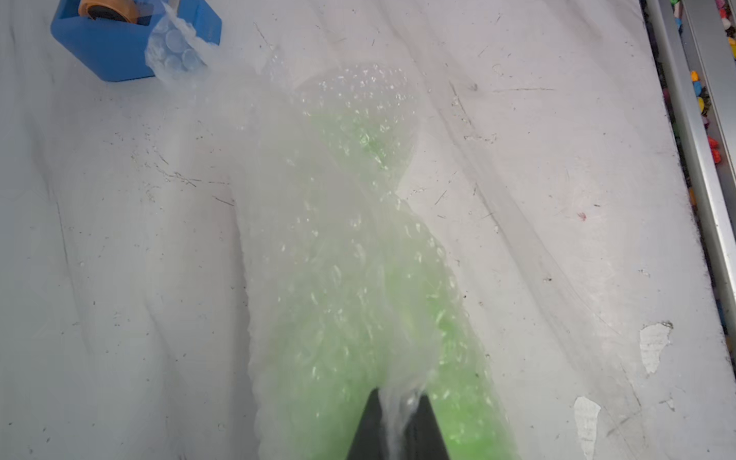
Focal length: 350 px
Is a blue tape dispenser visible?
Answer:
Yes
